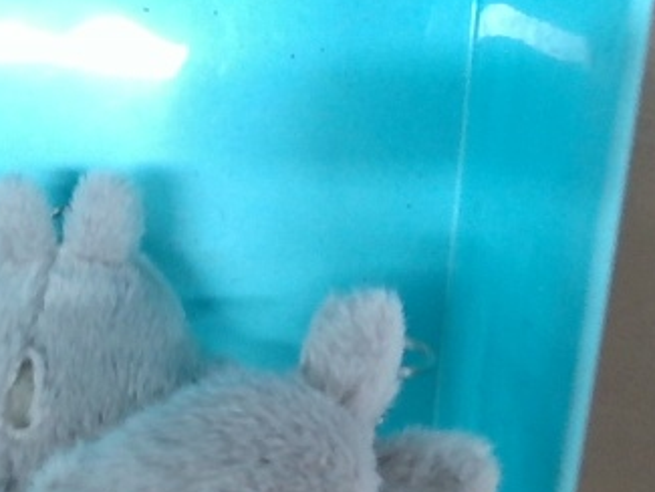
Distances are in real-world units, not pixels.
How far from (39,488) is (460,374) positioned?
0.150 m

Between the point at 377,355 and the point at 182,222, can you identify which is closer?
the point at 377,355

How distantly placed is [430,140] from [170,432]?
149mm

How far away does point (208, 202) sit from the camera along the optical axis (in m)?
0.260

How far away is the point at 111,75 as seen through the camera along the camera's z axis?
249mm

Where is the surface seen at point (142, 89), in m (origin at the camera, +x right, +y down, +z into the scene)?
(-0.059, -0.050, 0.251)

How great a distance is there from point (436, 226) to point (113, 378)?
0.120m

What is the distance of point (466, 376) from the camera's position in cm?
25.7

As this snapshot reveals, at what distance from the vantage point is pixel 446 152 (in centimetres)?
26.1

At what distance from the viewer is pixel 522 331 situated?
8.28 inches

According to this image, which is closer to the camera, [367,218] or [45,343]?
[45,343]

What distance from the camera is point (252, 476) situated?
0.135 meters

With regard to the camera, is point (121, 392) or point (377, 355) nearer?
point (377, 355)

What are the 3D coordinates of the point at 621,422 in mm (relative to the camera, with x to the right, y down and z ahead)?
(107, 65, 287)

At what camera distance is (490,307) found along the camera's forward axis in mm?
237

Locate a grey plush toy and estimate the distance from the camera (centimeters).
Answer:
(178, 458), 13.9 centimeters

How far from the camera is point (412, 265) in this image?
0.269m

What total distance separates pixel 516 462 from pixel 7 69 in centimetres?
19.4
